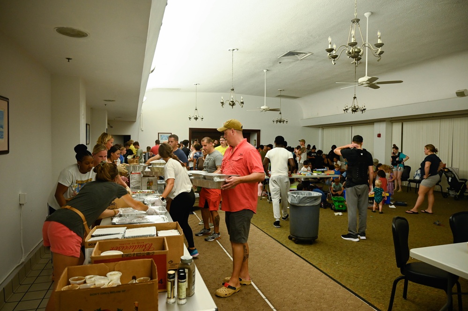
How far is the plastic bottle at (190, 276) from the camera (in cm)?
152.3
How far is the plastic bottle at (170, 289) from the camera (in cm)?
145.6
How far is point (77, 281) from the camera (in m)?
1.322
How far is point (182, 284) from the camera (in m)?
1.448
